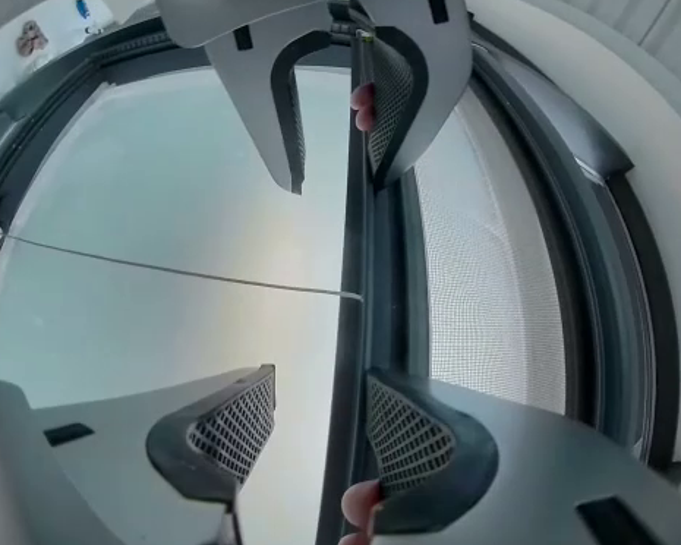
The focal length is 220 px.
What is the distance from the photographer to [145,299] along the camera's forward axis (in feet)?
0.501

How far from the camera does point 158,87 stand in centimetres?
24.6

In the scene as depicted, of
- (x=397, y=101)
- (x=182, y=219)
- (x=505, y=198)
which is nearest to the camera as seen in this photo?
(x=397, y=101)

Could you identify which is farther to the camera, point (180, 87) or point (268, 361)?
point (180, 87)

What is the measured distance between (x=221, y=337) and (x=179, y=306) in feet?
0.154

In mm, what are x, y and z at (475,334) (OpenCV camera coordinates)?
(129, 60, 195)

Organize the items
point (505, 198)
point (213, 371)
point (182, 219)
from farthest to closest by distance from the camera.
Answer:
point (505, 198) > point (182, 219) > point (213, 371)

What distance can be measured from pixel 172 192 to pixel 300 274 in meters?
0.168

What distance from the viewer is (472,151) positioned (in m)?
0.287

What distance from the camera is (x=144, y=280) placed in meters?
0.157

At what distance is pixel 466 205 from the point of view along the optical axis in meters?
0.246

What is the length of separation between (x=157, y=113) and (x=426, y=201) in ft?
1.331

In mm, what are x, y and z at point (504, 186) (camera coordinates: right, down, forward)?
(203, -102, 230)

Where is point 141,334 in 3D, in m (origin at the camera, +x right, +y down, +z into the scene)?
(-0.167, 0.056, 0.143)

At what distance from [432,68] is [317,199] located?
0.155 m

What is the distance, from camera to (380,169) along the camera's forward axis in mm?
124

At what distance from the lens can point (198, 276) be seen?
16.8cm

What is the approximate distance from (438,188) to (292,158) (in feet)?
0.657

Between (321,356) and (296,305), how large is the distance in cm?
4.5

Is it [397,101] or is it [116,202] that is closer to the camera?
[397,101]

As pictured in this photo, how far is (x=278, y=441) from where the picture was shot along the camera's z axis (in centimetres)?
14.1

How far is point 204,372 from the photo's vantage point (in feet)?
0.483

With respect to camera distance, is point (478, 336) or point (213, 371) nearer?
point (213, 371)
